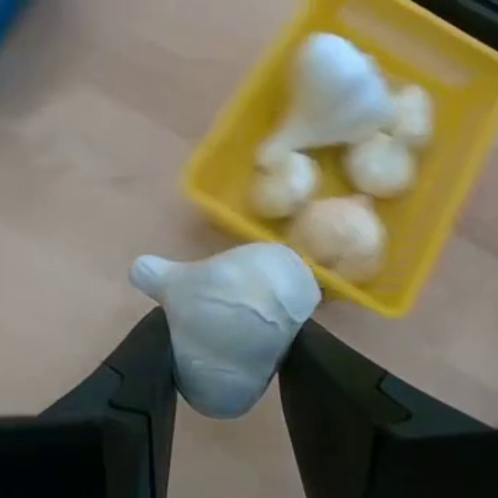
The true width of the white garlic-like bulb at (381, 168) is 34 mm.
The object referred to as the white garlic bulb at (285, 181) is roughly 41 mm long.
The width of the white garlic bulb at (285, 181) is 27 mm.
